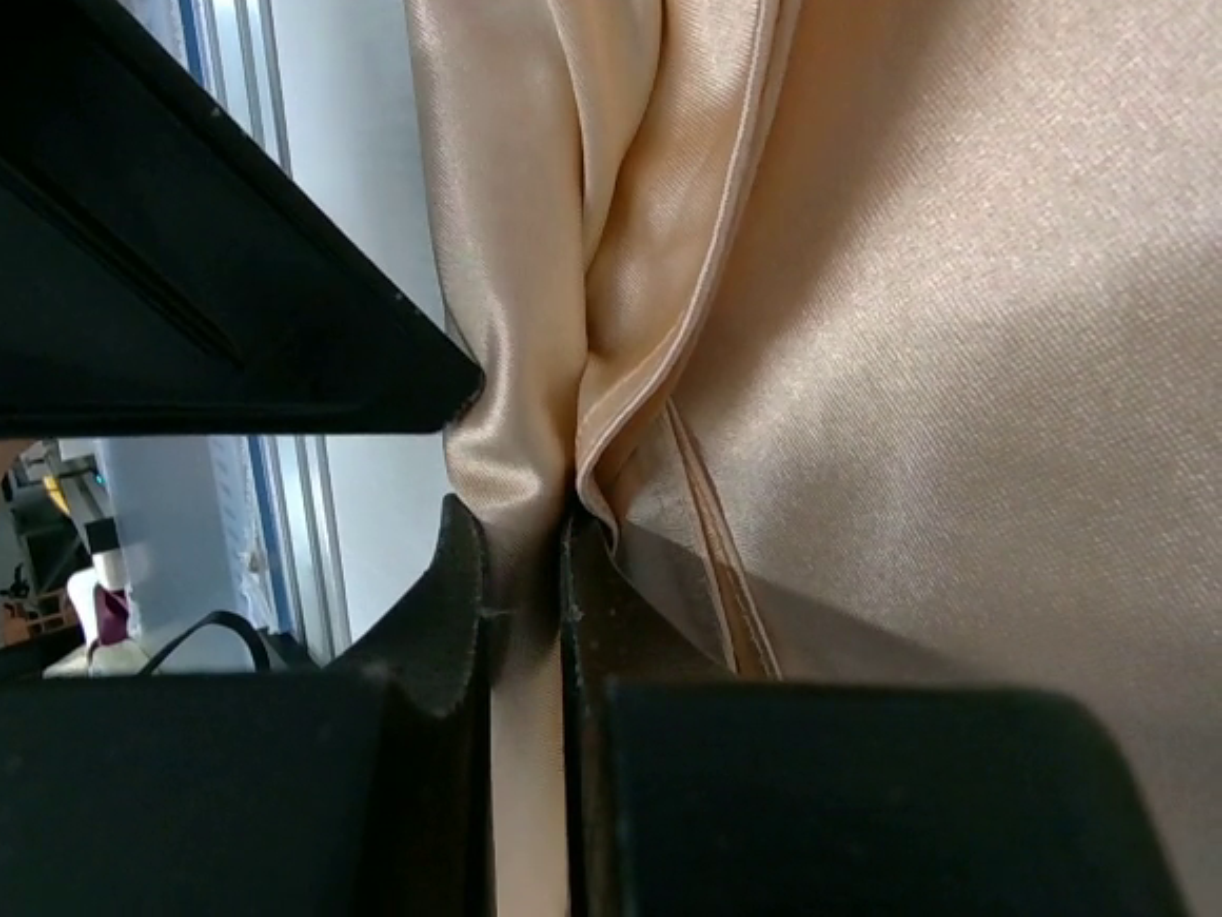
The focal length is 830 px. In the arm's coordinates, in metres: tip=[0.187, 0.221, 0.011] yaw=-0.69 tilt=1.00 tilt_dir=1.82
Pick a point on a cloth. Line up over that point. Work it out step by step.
Cloth: at (826, 209)
Spot straight below the gripper: (575, 512)
Error right in the picture ≈ 0.047 m
Error up in the picture ≈ 0.059 m
Picture right, in the arm's axes = (cos(yaw), sin(yaw)) = (cos(-0.69), sin(-0.69)) = (0.771, -0.637)
Picture up, in the arm's axes = (-sin(yaw), cos(yaw)) = (0.637, 0.771)
Move = error right · picture right + error up · picture up = 0.047 · (0.771, -0.637) + 0.059 · (0.637, 0.771) = (0.074, 0.016) m
Goal = tip + move = (0.187, 0.221) + (0.074, 0.016) = (0.261, 0.237) m
Distance to move = √(0.074² + 0.016²) = 0.076 m
Lined up to begin with (within 0.02 m)? 0.076 ≥ 0.02, so no
